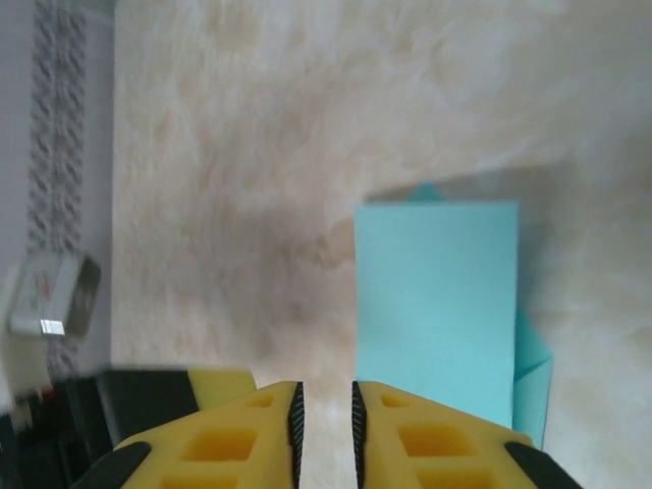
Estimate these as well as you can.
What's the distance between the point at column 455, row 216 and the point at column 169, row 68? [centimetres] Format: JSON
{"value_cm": 41.4}
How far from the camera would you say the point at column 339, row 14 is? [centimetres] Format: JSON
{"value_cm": 23.9}
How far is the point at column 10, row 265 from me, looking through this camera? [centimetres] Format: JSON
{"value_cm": 57.7}
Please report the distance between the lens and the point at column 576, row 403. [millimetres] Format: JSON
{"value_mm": 141}
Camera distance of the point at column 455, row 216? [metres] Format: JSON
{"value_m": 0.168}
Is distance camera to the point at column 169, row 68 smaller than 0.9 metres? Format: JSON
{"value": true}
